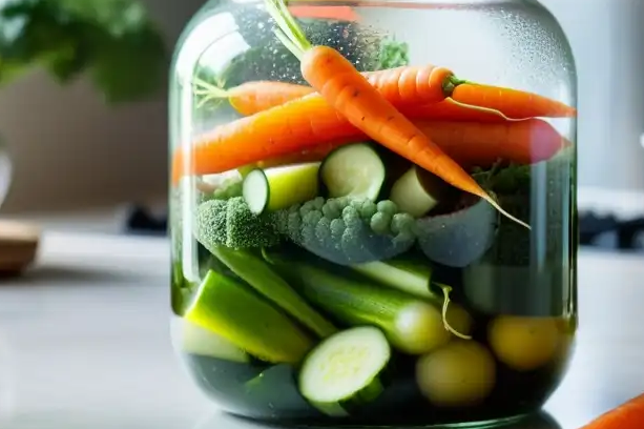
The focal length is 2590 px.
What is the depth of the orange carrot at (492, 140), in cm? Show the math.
Edges: (435, 143), (569, 143)
Actual span ≈ 4.5 cm
Apparent span = 569 - 435 = 134 px
Depth = focal length · actual span / apparent span = 2590 · 4.5 / 134 = 87.0 cm
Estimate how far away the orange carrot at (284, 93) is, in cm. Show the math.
Edges: (196, 98), (458, 83)
Actual span ≈ 8.8 cm
Apparent span = √((458 - 196)² + (98 - 83)²) = 262 px
Depth = focal length · actual span / apparent span = 2590 · 8.8 / 262 = 87.0 cm
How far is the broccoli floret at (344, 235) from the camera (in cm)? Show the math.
Edges: (275, 228), (415, 235)
Actual span ≈ 4.7 cm
Apparent span = √((415 - 275)² + (235 - 228)²) = 140 px
Depth = focal length · actual span / apparent span = 2590 · 4.7 / 140 = 87.0 cm
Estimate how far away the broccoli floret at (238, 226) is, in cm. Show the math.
Edges: (196, 225), (274, 222)
Actual span ≈ 2.7 cm
Apparent span = √((274 - 196)² + (225 - 222)²) = 78 px
Depth = focal length · actual span / apparent span = 2590 · 2.7 / 78 = 89.7 cm
